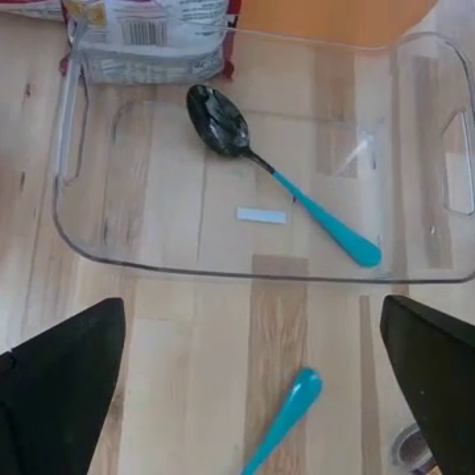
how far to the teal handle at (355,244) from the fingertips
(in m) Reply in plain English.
The teal handle at (355,244) is located 0.263 metres from the end effector's fingertips.
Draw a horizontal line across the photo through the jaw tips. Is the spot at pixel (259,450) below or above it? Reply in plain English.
The spot at pixel (259,450) appears below the jaw tips in the photo.
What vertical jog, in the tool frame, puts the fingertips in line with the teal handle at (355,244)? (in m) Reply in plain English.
For the arm to point straight at the teal handle at (355,244), its up/down shift in the gripper frame is 0.067 metres down.
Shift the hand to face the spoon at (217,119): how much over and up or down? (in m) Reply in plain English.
For a straight-on approach to the spoon at (217,119), shift the end effector 0.015 metres to the left and 0.031 metres up.
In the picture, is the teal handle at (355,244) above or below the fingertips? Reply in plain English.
The teal handle at (355,244) appears above the fingertips in the picture.
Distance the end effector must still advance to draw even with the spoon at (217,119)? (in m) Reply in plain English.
The spoon at (217,119) lies ahead of the gripper tips, along the gripper axis, by 0.251 metres.
